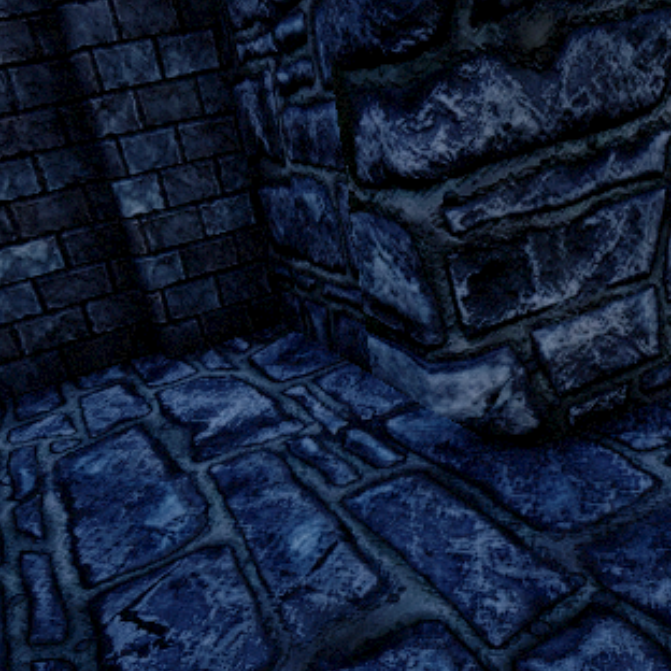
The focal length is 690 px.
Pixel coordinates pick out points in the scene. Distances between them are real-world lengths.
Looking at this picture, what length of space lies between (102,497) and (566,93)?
1914 millimetres

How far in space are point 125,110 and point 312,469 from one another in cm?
206

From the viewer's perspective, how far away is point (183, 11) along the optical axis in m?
3.40

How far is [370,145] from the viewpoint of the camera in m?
1.95

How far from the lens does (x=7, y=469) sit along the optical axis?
2.73 metres

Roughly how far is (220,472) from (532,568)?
1.17 metres

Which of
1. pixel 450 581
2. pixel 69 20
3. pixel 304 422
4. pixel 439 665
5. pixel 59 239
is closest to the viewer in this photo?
pixel 439 665

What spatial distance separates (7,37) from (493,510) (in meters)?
3.01

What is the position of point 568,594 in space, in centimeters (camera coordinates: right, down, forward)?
(54, 60, 153)

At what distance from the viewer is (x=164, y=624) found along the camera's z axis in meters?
1.67

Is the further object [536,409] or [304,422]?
[304,422]

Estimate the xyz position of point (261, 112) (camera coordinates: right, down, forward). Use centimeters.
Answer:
(-34, -99, 328)

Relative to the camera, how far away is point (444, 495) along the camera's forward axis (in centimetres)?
200

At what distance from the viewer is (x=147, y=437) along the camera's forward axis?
2.79 meters

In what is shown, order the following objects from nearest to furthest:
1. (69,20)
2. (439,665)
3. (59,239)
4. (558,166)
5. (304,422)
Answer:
(439,665), (558,166), (304,422), (69,20), (59,239)

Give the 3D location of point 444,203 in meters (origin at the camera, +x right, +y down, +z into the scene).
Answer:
(0.28, -0.32, 1.82)

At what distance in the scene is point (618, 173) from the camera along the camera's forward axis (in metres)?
2.00

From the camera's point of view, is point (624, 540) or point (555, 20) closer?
point (624, 540)

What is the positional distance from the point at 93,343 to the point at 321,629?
8.47 feet

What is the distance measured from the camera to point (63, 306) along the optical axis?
3.61 m

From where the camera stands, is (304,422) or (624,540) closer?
(624,540)

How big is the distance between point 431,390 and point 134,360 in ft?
7.43

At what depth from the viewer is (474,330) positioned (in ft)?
6.35
